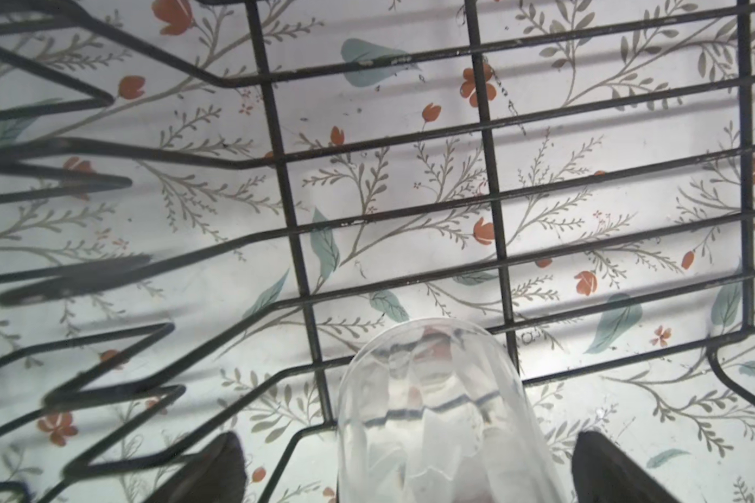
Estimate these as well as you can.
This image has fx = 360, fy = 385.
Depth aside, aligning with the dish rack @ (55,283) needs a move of 15.1 cm left and 0.4 cm up.
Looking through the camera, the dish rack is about 15.6 cm away.
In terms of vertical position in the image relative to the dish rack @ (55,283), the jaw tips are further down.
